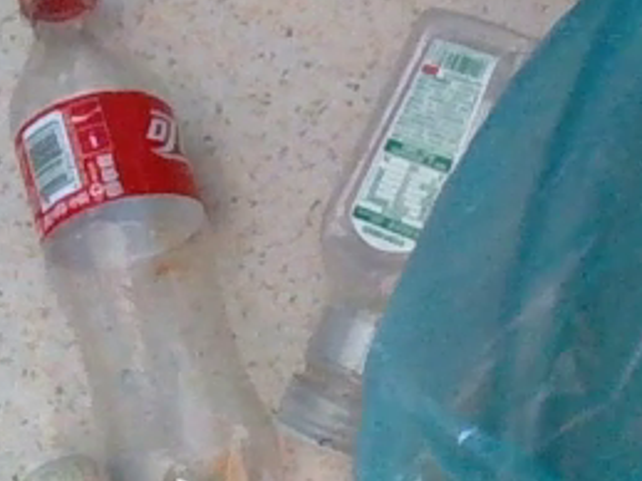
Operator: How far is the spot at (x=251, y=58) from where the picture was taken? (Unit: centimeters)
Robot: approx. 43.2 centimeters
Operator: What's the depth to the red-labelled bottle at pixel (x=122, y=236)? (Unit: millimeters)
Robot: approx. 357 millimeters
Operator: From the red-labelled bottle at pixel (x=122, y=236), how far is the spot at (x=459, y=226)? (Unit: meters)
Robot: approx. 0.272 meters
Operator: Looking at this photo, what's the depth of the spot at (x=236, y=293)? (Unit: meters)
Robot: approx. 0.402 meters
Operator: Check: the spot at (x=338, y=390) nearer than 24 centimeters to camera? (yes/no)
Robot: no
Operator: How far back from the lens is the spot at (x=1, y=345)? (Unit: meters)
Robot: approx. 0.417 meters
